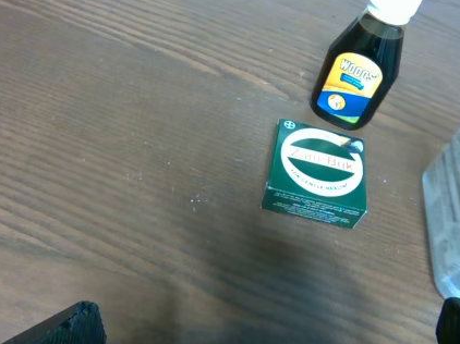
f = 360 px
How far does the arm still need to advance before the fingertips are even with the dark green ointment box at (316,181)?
13.4 cm
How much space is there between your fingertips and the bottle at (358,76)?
20.8 cm
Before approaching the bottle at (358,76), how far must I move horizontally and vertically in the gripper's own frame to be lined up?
right: 6.9 cm, up: 3.6 cm
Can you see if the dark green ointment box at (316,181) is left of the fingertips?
no
